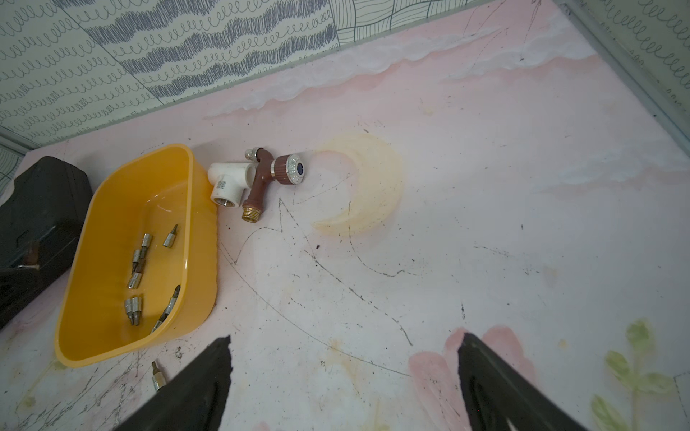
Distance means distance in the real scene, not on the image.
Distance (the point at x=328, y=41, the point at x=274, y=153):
249 mm
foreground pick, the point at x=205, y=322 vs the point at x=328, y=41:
the point at x=205, y=322
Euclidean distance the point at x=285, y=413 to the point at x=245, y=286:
134 mm
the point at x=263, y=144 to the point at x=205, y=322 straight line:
252 mm
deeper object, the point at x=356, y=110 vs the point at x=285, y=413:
the point at x=356, y=110
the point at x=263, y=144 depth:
393 mm
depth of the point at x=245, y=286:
301 mm
